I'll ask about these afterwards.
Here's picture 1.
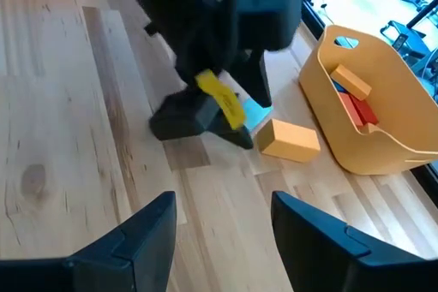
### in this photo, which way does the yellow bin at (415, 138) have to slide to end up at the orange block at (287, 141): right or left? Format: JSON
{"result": "left"}

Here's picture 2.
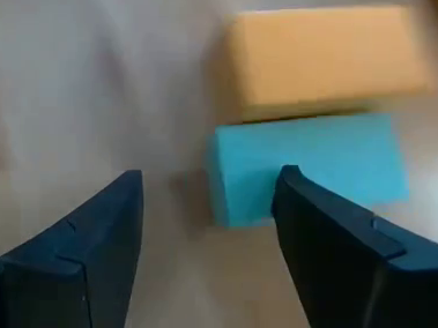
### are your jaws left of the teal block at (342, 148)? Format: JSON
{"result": true}

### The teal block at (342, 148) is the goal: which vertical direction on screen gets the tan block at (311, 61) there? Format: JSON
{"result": "down"}

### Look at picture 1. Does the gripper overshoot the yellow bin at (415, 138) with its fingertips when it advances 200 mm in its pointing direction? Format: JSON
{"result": false}

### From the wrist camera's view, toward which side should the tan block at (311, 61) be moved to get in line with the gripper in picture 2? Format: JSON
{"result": "left"}

